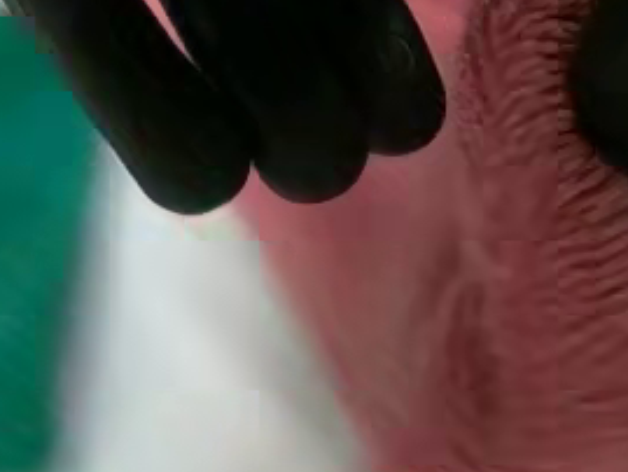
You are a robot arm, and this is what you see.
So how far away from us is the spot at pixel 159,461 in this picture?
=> I'd estimate 24.1 centimetres.
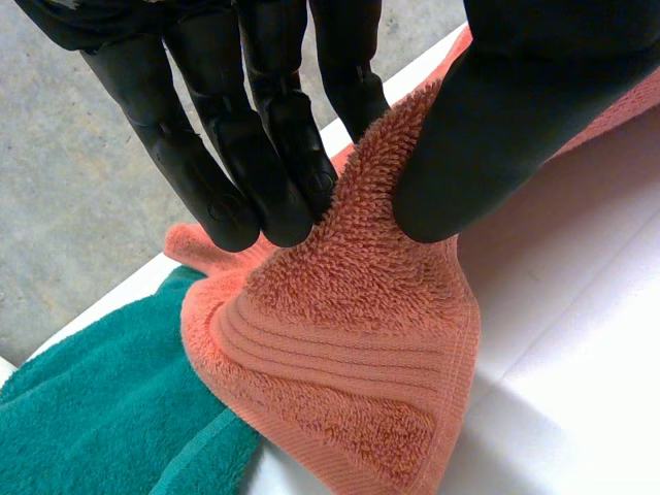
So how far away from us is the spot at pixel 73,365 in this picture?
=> I'd estimate 25.5 centimetres.
